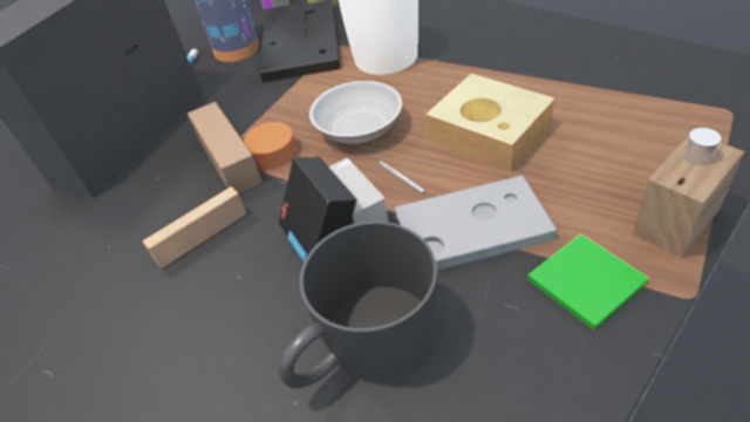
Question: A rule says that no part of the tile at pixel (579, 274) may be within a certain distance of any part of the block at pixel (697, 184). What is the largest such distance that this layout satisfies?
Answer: 3 cm

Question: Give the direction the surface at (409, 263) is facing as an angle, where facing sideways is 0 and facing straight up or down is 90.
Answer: 4 deg

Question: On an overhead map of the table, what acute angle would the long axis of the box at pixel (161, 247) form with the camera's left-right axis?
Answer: 41 deg

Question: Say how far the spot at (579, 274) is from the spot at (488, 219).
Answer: 9 cm

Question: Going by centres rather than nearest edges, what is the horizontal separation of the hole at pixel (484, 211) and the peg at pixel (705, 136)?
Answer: 17 cm

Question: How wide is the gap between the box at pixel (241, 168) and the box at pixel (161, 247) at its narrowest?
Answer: 2 cm

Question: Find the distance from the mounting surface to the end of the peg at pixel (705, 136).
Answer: 2 cm

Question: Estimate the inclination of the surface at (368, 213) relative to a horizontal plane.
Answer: 89 deg

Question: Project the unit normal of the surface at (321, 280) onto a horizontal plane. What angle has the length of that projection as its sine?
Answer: 86 deg

